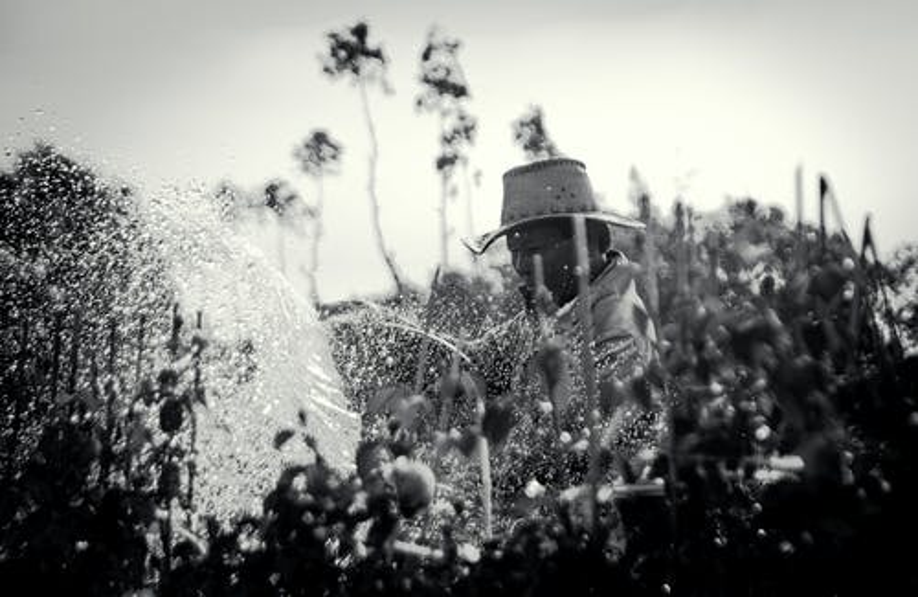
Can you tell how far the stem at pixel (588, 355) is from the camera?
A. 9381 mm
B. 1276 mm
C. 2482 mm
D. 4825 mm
B.
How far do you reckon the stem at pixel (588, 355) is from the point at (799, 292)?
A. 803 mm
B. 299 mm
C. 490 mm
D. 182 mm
B.
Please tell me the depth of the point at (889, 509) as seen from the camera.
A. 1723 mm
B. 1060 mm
B.
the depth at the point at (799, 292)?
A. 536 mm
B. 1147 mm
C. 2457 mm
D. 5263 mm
B.
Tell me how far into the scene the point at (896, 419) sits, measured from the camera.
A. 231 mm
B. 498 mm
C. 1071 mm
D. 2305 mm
C.
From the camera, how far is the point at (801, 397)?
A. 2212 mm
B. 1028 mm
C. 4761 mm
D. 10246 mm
B.
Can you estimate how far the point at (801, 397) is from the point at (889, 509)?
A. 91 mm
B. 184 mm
B.
